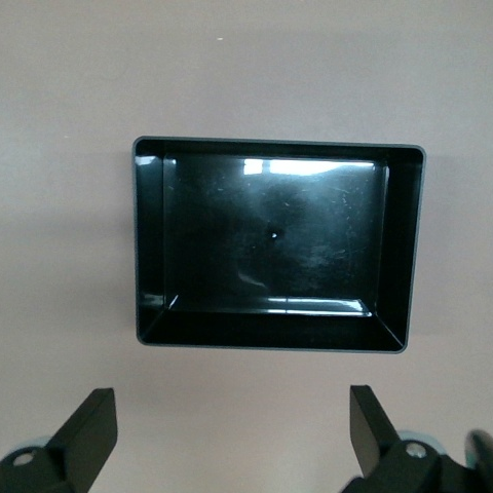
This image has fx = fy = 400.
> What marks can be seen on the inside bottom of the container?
Faint scratches and smudges
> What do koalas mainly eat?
Koalas mainly eat eucalyptus leaves.
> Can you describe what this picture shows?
An empty, shiny black rectangular tray sits on a plain pale surface, with two dark gripper fingers at the bottom edge of the view.
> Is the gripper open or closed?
The gripper is open, with its two fingers spread well apart.
> What is the separation between the fingertips and the shallow glossy black rectangular box located at (401, 247)? I need it in mm. Leave out the unit.
381
